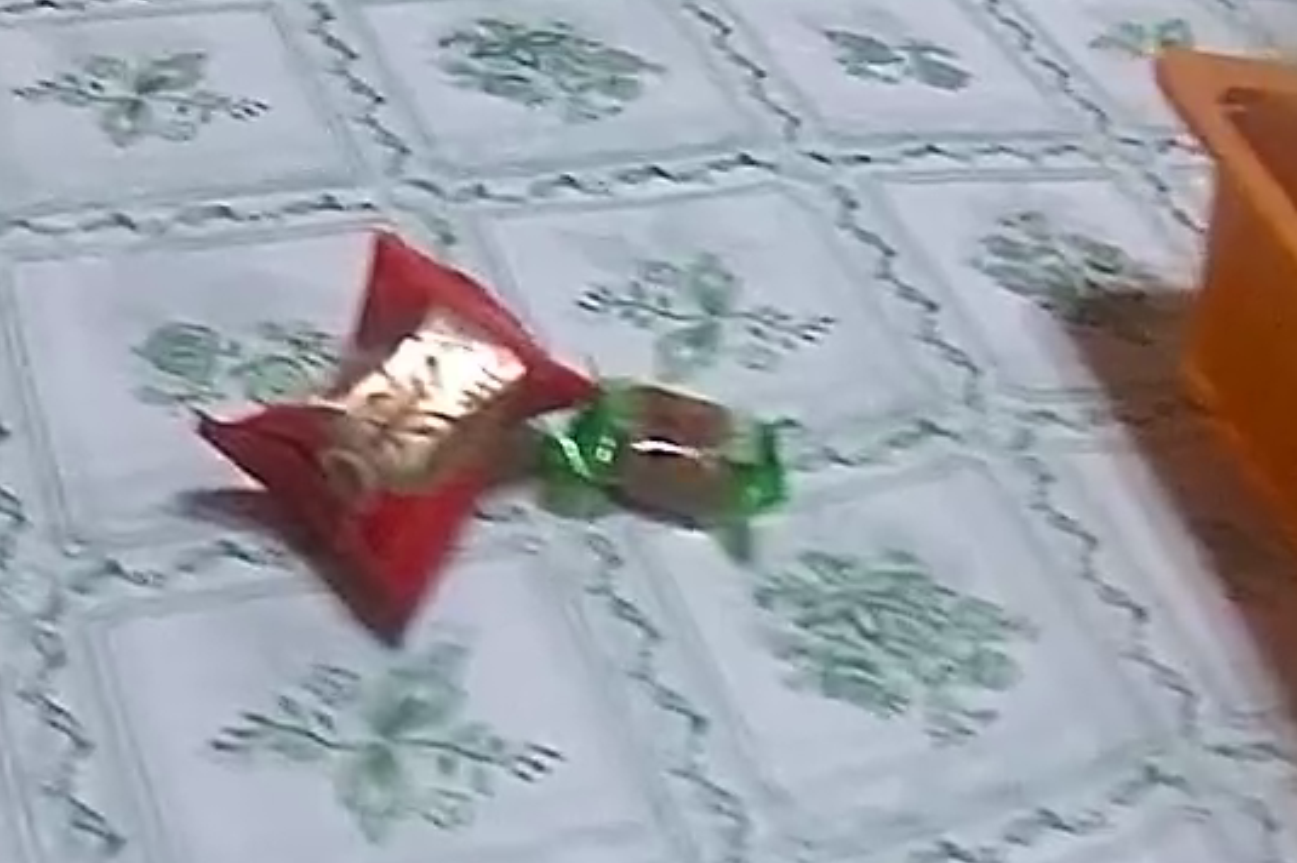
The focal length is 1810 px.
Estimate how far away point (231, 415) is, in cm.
33.0
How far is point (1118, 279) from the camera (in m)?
0.408
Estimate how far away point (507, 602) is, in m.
0.313
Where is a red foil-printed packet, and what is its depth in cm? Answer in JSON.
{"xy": [379, 471], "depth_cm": 29.7}
